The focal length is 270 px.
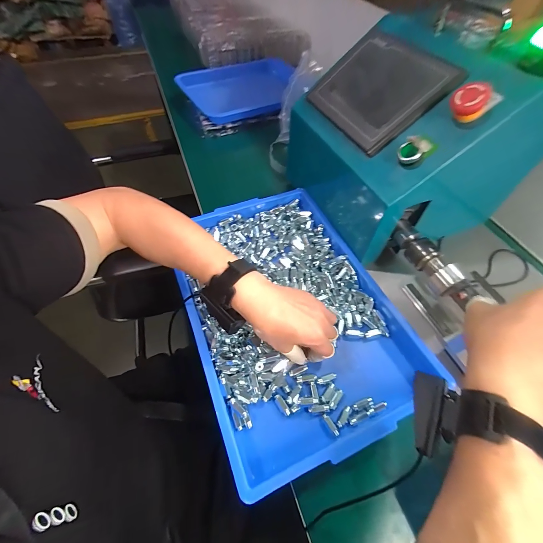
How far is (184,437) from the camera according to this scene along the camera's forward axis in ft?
1.366

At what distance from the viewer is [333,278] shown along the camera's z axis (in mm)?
452

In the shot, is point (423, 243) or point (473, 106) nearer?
point (473, 106)

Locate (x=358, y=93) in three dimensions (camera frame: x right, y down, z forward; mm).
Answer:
(137, -282, 432)

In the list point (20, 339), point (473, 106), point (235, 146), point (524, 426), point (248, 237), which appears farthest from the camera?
point (235, 146)

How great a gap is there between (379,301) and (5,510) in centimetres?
43.5

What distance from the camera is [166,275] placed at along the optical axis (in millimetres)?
690

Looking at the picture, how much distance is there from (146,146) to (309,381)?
0.925 m

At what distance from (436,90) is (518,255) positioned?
1.104ft

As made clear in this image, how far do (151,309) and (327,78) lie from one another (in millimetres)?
740

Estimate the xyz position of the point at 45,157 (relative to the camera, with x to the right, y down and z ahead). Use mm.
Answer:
(-561, -283, 680)

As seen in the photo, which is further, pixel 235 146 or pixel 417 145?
pixel 235 146

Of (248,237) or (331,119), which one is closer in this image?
(331,119)

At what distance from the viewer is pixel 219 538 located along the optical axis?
42.2cm

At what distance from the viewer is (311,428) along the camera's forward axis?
1.142 feet

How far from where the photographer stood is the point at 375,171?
38.0 centimetres

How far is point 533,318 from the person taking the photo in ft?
0.806

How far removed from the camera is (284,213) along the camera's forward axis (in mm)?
541

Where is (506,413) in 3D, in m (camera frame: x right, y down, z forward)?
(0.175, 0.106, 0.204)

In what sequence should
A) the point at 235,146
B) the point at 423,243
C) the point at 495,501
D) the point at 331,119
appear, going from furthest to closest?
the point at 235,146
the point at 331,119
the point at 423,243
the point at 495,501

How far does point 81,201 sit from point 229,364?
279 mm

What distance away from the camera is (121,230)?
1.128ft

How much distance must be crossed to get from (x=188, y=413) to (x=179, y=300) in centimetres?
41.3
